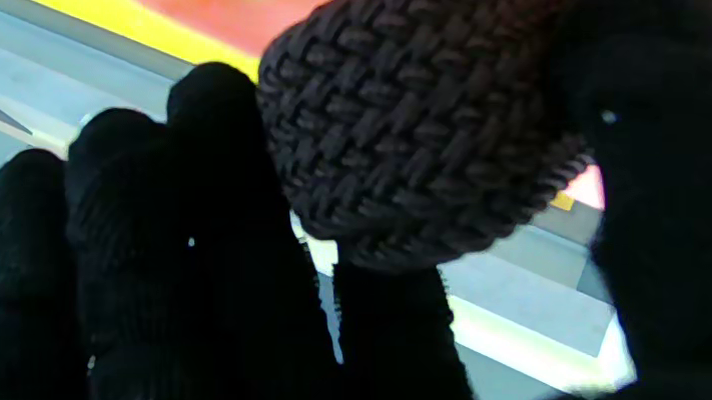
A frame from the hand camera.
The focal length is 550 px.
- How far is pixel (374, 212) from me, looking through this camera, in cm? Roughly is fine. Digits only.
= 9
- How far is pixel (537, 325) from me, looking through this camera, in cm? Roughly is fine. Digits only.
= 41
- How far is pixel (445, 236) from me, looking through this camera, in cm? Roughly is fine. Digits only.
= 9
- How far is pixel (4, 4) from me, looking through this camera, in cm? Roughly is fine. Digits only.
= 43
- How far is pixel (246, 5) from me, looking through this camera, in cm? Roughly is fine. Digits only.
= 14
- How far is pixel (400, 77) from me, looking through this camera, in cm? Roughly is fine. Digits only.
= 8
